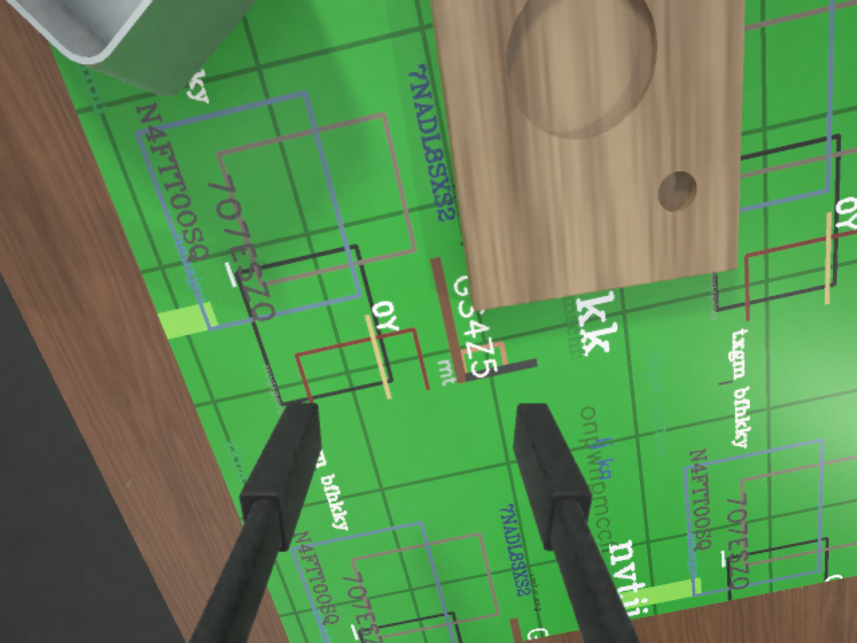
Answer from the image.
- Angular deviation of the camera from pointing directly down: 16°
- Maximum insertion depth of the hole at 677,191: 0.4 centimetres
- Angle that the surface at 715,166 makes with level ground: 0°
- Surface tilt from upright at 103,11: 90°
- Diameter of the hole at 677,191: 1.3 centimetres
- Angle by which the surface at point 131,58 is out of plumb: 0°
